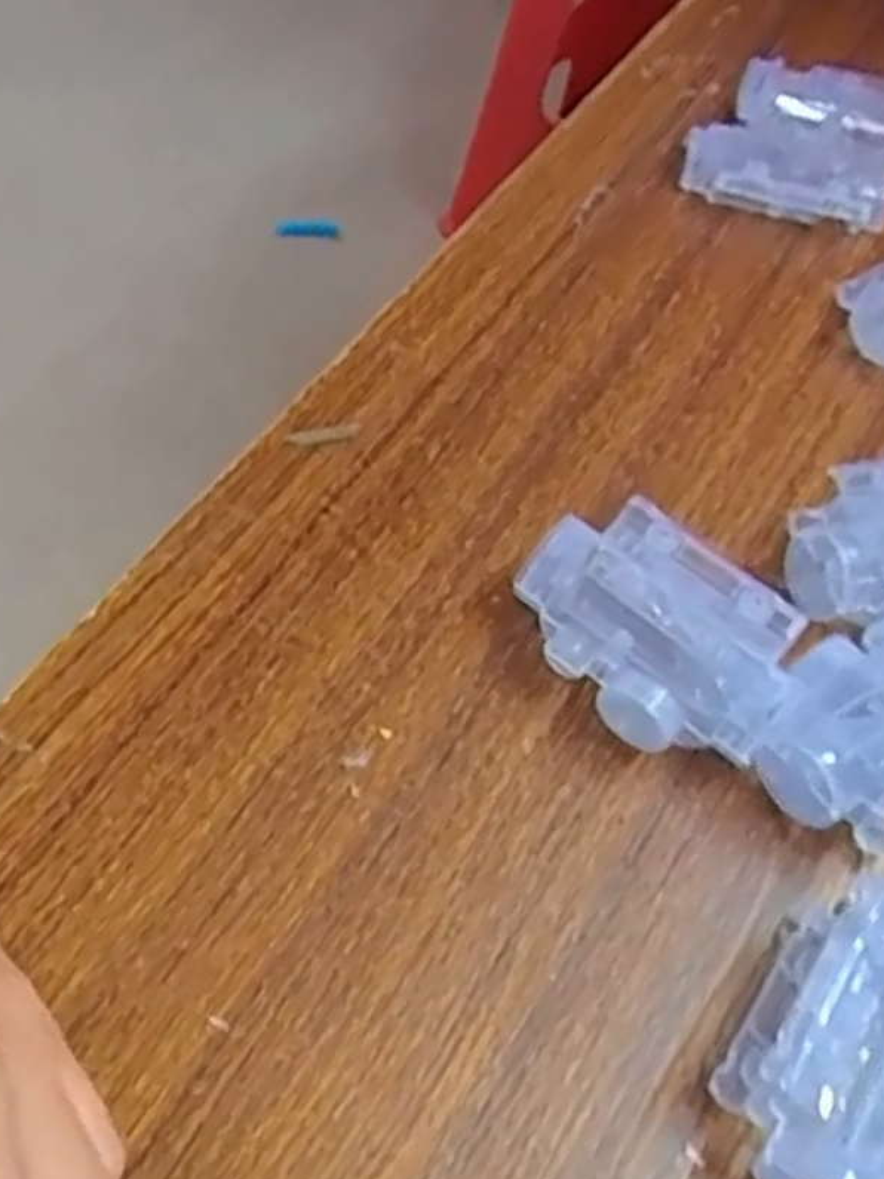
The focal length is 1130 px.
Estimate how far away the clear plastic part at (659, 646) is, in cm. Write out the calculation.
Edge pixels: (532, 551), (768, 719)
True span ≈ 6.9 cm
Span in the image = √((768 − 532)² + (719 − 551)²) = 290 px
Distance from the camera = focal length × true span ÷ span in the image = 1130 × 6.9 ÷ 290 = 26.9 cm
